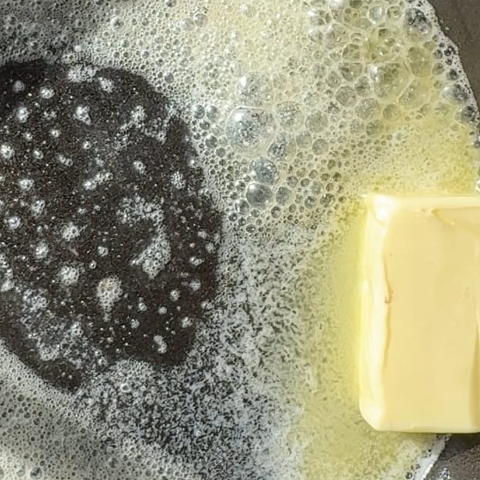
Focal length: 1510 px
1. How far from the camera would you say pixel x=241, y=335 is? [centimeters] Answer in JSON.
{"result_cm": 48.5}
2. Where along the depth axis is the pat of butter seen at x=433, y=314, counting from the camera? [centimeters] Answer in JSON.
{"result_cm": 45.7}
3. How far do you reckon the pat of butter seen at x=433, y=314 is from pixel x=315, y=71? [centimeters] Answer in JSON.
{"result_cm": 8.7}
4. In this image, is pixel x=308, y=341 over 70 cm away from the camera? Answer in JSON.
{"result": false}
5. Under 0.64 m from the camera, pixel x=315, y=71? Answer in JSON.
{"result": true}
